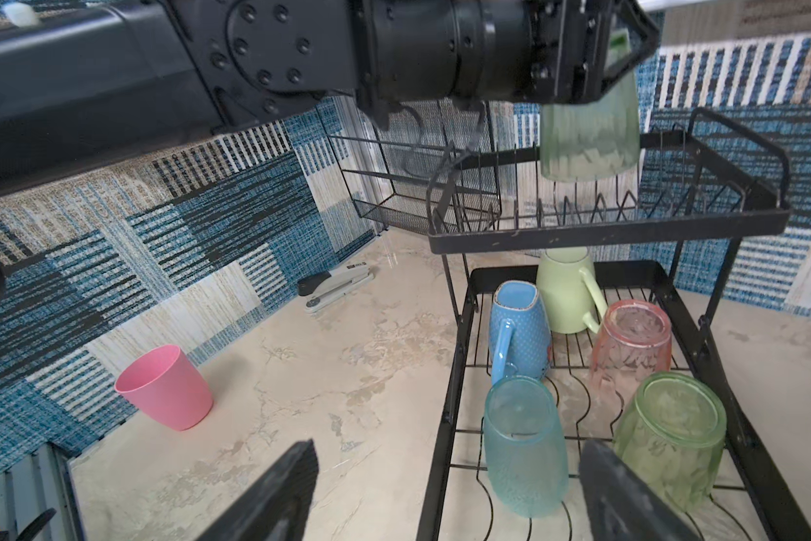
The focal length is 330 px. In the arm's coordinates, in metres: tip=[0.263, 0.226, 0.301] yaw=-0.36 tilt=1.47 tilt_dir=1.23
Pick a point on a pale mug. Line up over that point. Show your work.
Pale mug: at (561, 290)
Spot straight below the gripper: below the picture
Gap right in the picture: about 0.122 m
Gap up in the picture: about 0.314 m
Picture right, in the arm's axes = (cos(yaw), sin(yaw)) = (cos(-0.36), sin(-0.36)) = (0.936, -0.352)
Picture up, in the arm's axes = (-sin(yaw), cos(yaw)) = (0.352, 0.936)
Move = gap right * picture right + gap up * picture up = 0.122 * (0.936, -0.352) + 0.314 * (0.352, 0.936) = (0.225, 0.251) m
Target = tip + move = (0.263, 0.226) + (0.225, 0.251) = (0.488, 0.477) m
Distance to move = sqrt(0.225^2 + 0.251^2) = 0.337 m
Already lined up (within 0.02 m)? 0.337 >= 0.02, so no
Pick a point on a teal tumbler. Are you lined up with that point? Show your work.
Teal tumbler: at (523, 453)
Spot straight below the gripper: below the picture
Gap right in the picture: about 0.032 m
Gap up in the picture: about 0.097 m
Picture right, in the arm's axes = (cos(yaw), sin(yaw)) = (cos(-0.36), sin(-0.36)) = (0.936, -0.352)
Picture up, in the arm's axes = (-sin(yaw), cos(yaw)) = (0.352, 0.936)
Move = gap right * picture right + gap up * picture up = 0.032 * (0.936, -0.352) + 0.097 * (0.352, 0.936) = (0.064, 0.080) m
Target = tip + move = (0.263, 0.226) + (0.064, 0.080) = (0.327, 0.306) m
Distance to move = sqrt(0.064^2 + 0.080^2) = 0.102 m
Lined up (within 0.02 m)? 0.102 >= 0.02, so no
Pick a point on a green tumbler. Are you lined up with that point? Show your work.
Green tumbler: at (673, 438)
Spot straight below the gripper: below the picture
Gap right in the picture: about 0.153 m
Gap up in the picture: about 0.106 m
Picture right, in the arm's axes = (cos(yaw), sin(yaw)) = (cos(-0.36), sin(-0.36)) = (0.936, -0.352)
Picture up, in the arm's axes = (-sin(yaw), cos(yaw)) = (0.352, 0.936)
Move = gap right * picture right + gap up * picture up = 0.153 * (0.936, -0.352) + 0.106 * (0.352, 0.936) = (0.181, 0.045) m
Target = tip + move = (0.263, 0.226) + (0.181, 0.045) = (0.444, 0.271) m
Distance to move = sqrt(0.181^2 + 0.045^2) = 0.187 m
Lined up (within 0.02 m)? 0.187 >= 0.02, so no
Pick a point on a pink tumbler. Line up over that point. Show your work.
Pink tumbler: at (633, 342)
Spot straight below the gripper: below the picture
Gap right in the picture: about 0.163 m
Gap up in the picture: about 0.200 m
Picture right, in the arm's axes = (cos(yaw), sin(yaw)) = (cos(-0.36), sin(-0.36)) = (0.936, -0.352)
Picture up, in the arm's axes = (-sin(yaw), cos(yaw)) = (0.352, 0.936)
Move = gap right * picture right + gap up * picture up = 0.163 * (0.936, -0.352) + 0.200 * (0.352, 0.936) = (0.223, 0.130) m
Target = tip + move = (0.263, 0.226) + (0.223, 0.130) = (0.486, 0.356) m
Distance to move = sqrt(0.223^2 + 0.130^2) = 0.258 m
Already lined up (within 0.02 m)? 0.258 >= 0.02, so no
